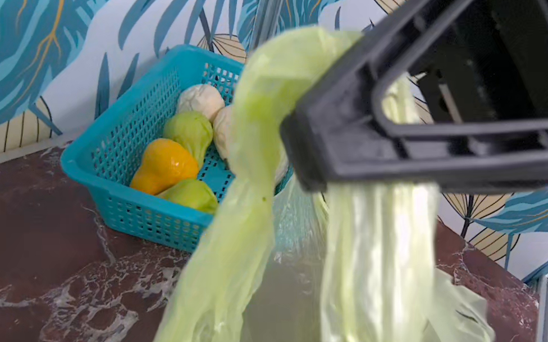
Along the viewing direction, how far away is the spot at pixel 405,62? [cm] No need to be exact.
7
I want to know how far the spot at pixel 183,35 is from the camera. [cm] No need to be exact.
71
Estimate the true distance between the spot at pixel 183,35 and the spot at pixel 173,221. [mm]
389
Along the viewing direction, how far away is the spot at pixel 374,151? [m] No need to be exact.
0.07
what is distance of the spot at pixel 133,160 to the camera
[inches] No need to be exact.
22
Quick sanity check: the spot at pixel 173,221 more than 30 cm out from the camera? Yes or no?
Yes
